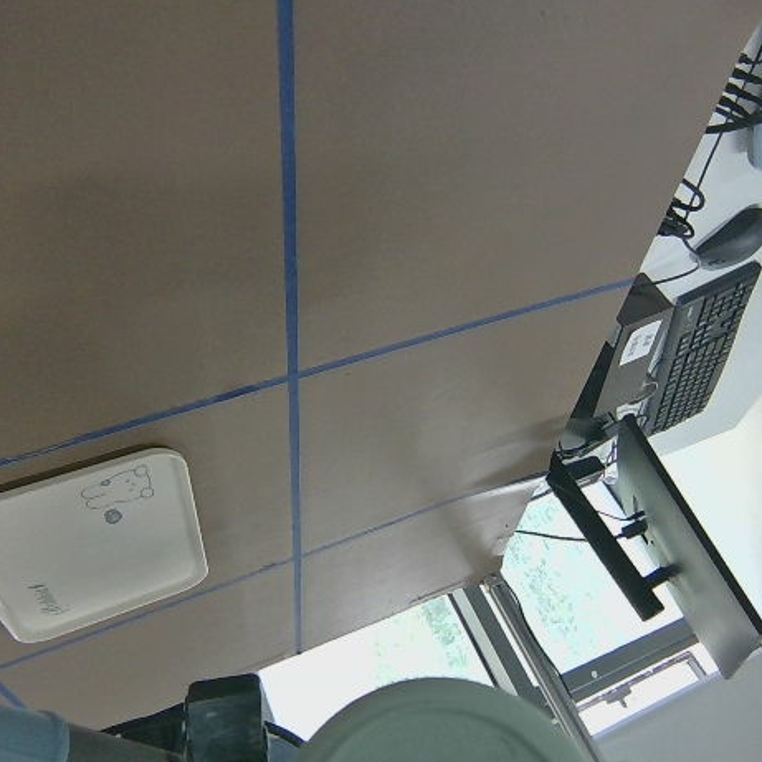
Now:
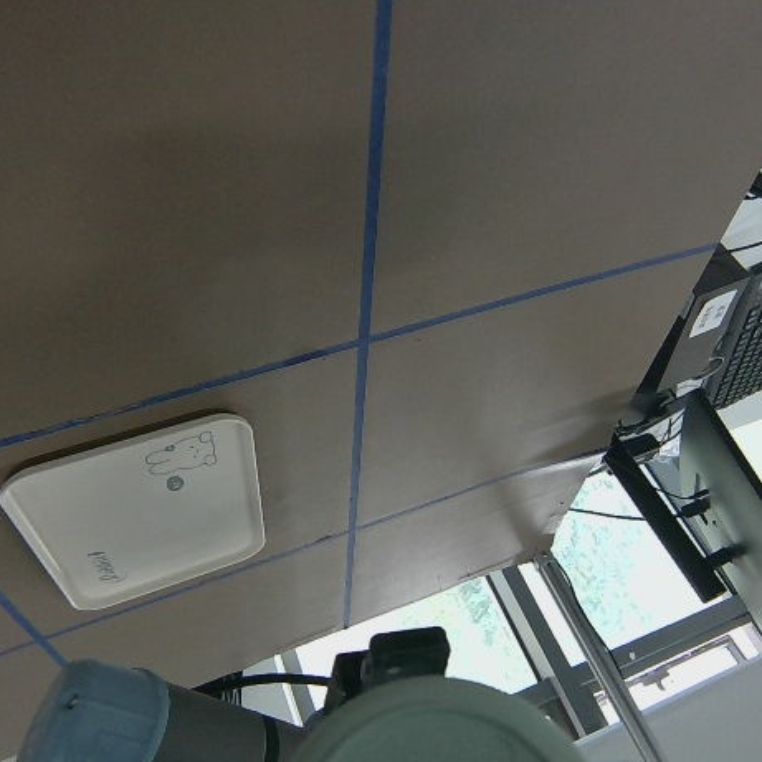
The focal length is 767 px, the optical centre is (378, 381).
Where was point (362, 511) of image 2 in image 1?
[306, 539]
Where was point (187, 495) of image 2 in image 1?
[126, 527]
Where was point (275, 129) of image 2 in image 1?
[190, 184]
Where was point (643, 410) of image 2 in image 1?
[582, 434]
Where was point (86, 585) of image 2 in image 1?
[29, 618]
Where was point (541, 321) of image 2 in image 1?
[468, 354]
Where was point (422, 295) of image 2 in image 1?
[347, 332]
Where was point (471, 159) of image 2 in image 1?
[384, 207]
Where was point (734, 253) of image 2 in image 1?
[659, 285]
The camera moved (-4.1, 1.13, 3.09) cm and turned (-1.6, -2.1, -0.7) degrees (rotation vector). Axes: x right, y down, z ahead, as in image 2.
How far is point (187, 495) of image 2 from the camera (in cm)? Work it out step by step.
In image 1: (126, 527)
Lens distortion: small
Without the rotation = (126, 527) rotated by (1.6, 2.1, 0.7) degrees = (156, 501)
Parallax in x = 156 - 187 = -31 px
Pixels from centre = 156 - 378 = -222 px
Depth = (focal length * move right - pixels from centre * move ahead) / parallax = (767 * (-4.1) - (-222) * 3.09) / (-31) = (-3144.7 - (-685.98)) / (-31) = -2458.72 / (-31) = 79.3 cm
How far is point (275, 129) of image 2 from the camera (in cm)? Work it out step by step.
In image 1: (190, 184)
Lens distortion: small
Without the rotation = (190, 184) rotated by (1.6, 2.1, 0.7) degrees = (221, 161)
Parallax in x = 221 - 275 = -54 px
Pixels from centre = 221 - 378 = -157 px
Depth = (focal length * move right - pixels from centre * move ahead) / parallax = (767 * (-4.1) - (-157) * 3.09) / (-54) = (-3144.7 - (-485.13)) / (-54) = -2659.57 / (-54) = 49.3 cm
